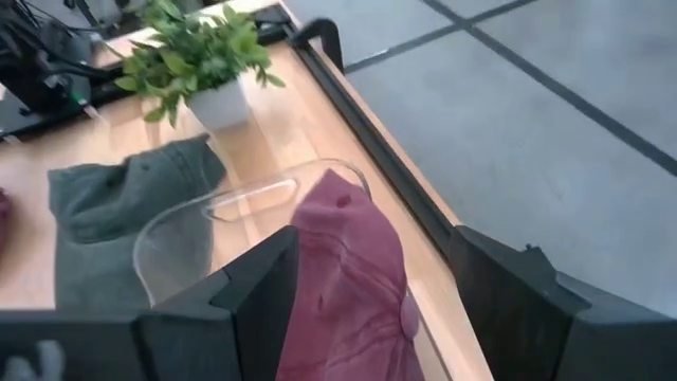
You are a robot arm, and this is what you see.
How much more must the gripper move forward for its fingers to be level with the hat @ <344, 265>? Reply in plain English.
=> To be level with the hat @ <344, 265>, the gripper must still advance 50 mm.
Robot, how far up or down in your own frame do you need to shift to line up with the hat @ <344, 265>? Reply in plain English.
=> Looking through the wrist camera, the vertical separation between the gripper's forward line and the hat @ <344, 265> is 38 mm down.
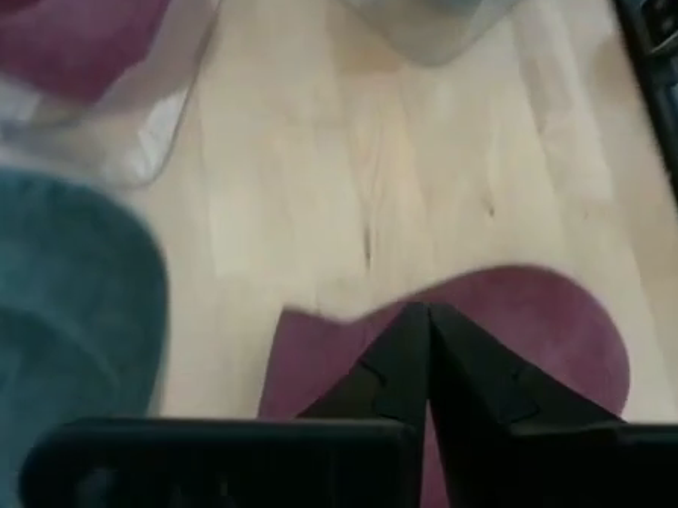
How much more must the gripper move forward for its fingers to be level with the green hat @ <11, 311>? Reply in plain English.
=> To be level with the green hat @ <11, 311>, the gripper must still advance 114 mm.
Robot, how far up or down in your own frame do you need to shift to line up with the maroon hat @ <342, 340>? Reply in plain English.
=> Looking through the wrist camera, the vertical separation between the gripper's forward line and the maroon hat @ <342, 340> is 100 mm down.
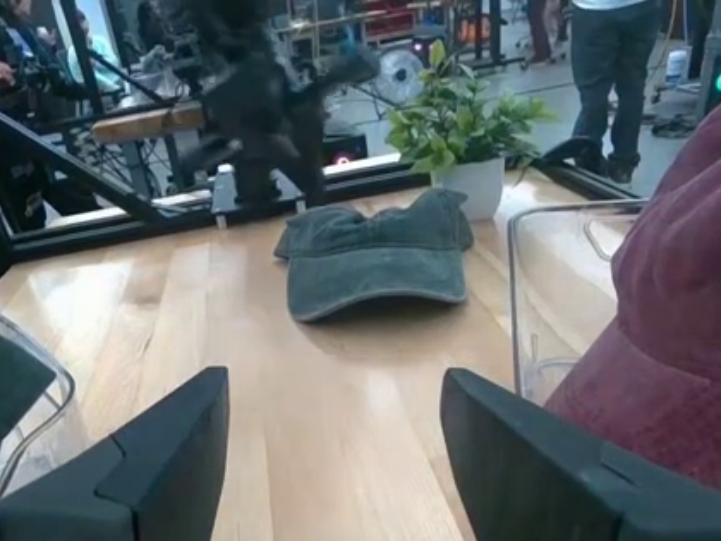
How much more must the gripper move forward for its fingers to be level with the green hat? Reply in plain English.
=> To be level with the green hat, the gripper must still advance 371 mm.
